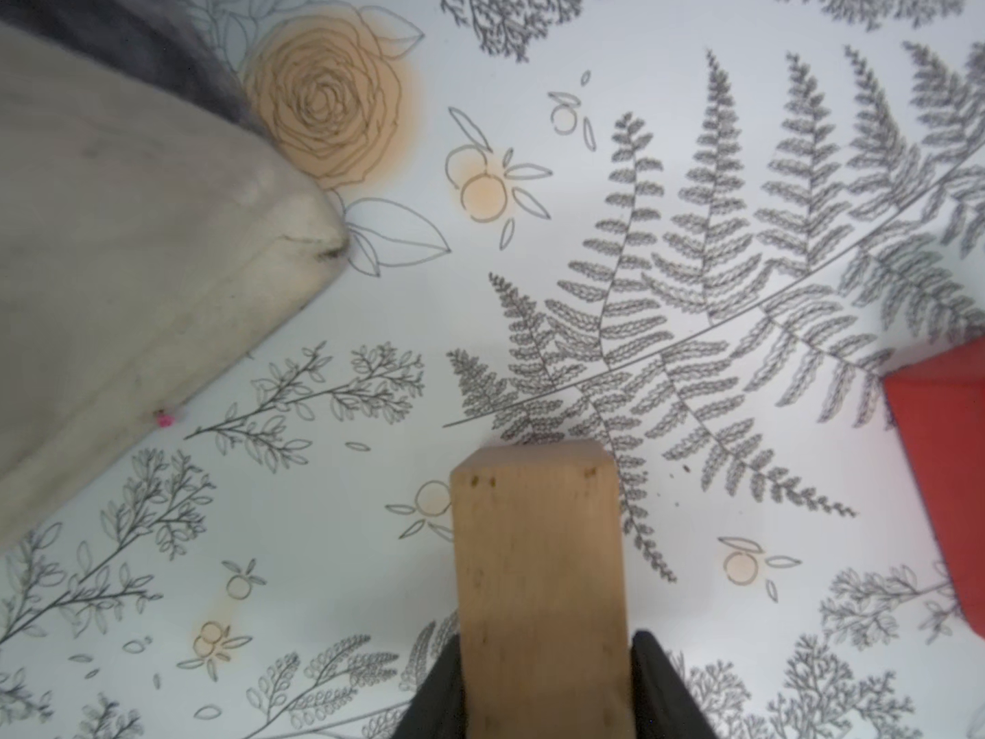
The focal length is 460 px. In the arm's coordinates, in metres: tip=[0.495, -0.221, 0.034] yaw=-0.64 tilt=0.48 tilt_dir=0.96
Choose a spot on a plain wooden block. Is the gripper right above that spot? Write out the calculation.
Plain wooden block: pixel (542, 589)
Spot straight below the gripper: (544, 653)
Gap right in the image ~ 0.000 m
Gap up in the image ~ 0.018 m
Image right, in the arm's axes = (cos(yaw), sin(yaw)) = (cos(-0.64), sin(-0.64)) = (0.802, -0.597)
Image up, in the arm's axes = (-sin(yaw), cos(yaw)) = (0.597, 0.802)
Move = gap right * image right + gap up * image up = 0.000 * (0.802, -0.597) + 0.018 * (0.597, 0.802) = (0.011, 0.014) m
Target = tip + move = (0.495, -0.221) + (0.011, 0.014) = (0.506, -0.207) m
Distance to move = sqrt(0.011**2 + 0.014**2) = 0.018 m
Lined up (within 0.02 m)? 0.018 < 0.02, so yes
